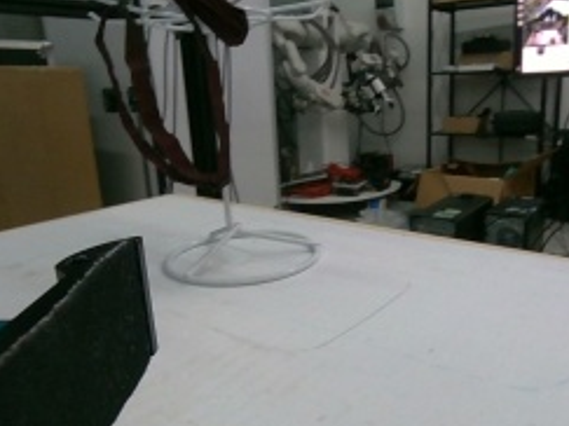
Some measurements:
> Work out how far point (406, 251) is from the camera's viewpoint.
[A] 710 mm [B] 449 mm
[B] 449 mm
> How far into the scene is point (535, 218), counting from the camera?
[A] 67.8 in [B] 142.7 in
[A] 67.8 in
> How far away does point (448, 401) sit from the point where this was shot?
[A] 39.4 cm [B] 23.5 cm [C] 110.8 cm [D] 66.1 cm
[B] 23.5 cm
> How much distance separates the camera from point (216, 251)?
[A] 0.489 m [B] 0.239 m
[A] 0.489 m
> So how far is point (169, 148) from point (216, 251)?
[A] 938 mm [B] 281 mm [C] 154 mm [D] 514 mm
[C] 154 mm
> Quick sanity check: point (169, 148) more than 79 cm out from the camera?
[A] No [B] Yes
[A] No
